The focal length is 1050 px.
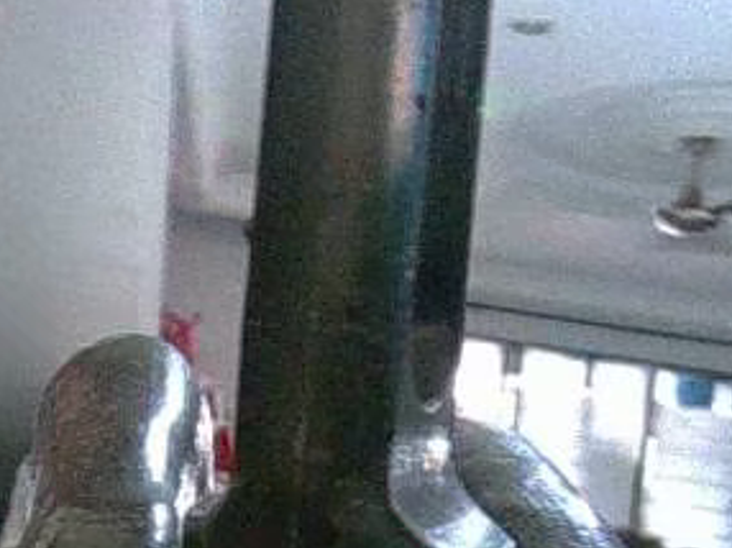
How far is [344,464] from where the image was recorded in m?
0.06

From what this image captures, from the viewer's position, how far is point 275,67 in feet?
0.22

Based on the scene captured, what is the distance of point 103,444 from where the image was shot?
7.9cm

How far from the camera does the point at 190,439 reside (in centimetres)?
8.9

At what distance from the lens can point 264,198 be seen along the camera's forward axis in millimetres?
63

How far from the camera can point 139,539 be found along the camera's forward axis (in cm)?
6.7

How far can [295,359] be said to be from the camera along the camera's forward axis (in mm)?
59

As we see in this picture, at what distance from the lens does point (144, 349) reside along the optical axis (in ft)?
0.33
